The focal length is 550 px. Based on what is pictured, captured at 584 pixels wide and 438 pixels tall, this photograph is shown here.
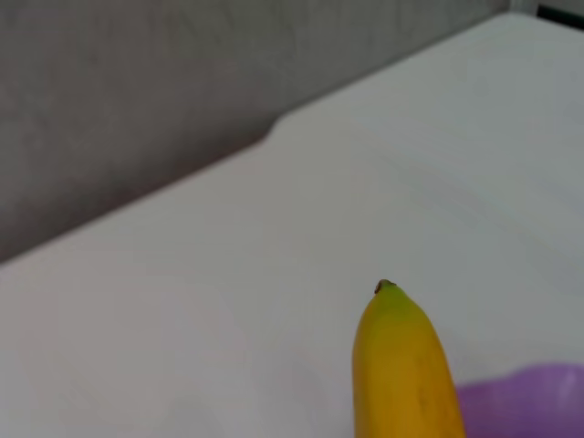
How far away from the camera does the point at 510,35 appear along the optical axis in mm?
660

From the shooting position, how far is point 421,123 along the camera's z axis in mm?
536

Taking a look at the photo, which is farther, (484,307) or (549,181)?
(549,181)

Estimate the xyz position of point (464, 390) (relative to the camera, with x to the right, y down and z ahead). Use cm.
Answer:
(10.5, 9.9, 32.9)

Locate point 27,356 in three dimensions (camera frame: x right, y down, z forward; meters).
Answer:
(-0.164, 0.086, 0.357)

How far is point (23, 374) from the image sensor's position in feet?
1.14

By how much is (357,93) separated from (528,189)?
206mm

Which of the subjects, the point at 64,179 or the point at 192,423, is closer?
the point at 192,423

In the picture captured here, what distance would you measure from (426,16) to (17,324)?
0.53 m

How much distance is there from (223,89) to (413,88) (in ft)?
0.67

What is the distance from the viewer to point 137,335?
0.37 m

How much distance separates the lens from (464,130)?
0.52 m

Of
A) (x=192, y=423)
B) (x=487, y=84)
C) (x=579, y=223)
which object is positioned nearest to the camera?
(x=192, y=423)

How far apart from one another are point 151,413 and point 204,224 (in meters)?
0.16

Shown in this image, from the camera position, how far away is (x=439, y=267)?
39.8 cm

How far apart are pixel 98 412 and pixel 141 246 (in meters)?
0.14

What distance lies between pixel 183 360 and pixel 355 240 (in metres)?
0.16

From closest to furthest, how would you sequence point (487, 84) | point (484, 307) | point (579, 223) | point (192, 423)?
point (192, 423) < point (484, 307) < point (579, 223) < point (487, 84)

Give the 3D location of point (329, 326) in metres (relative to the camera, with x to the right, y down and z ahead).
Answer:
(0.029, 0.069, 0.365)

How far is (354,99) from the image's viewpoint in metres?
0.57

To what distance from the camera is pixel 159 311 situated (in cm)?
38.1

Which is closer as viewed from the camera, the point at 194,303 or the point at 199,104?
the point at 194,303

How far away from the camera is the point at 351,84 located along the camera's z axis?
619mm
